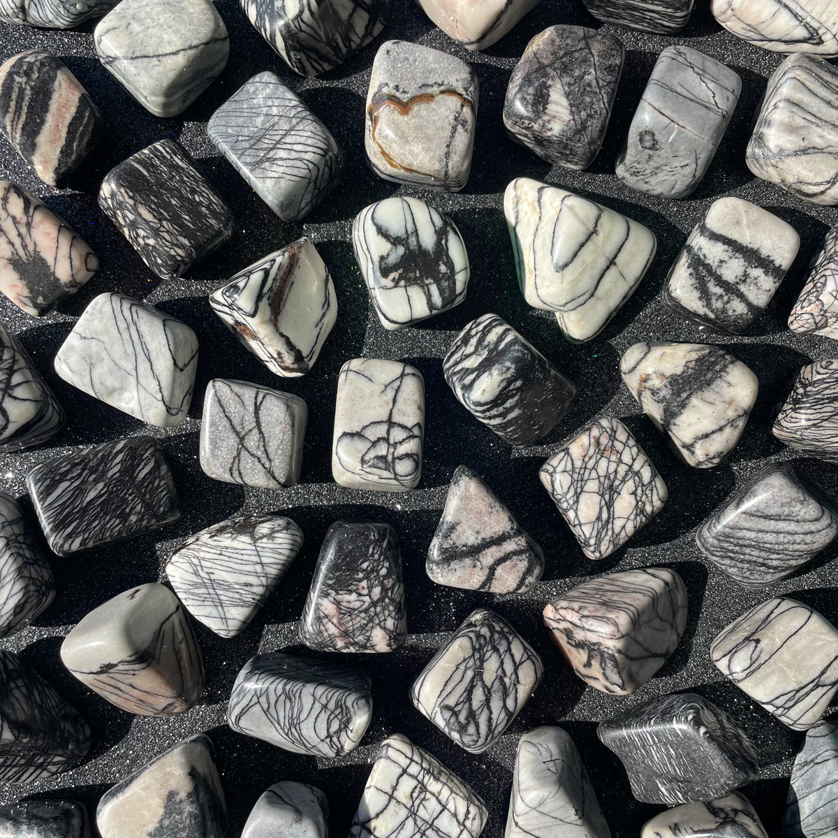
measured depth of the black and white stone located at [680, 749] (cm) = 13.9
depth at the point at [94, 166] (cm) = 15.4
sensor-to-triangular stone located at [481, 541] distance (cm) = 14.4
lens-to-point at [285, 461] distance (cm) = 14.5
the point at [608, 464] depth (cm) = 14.4
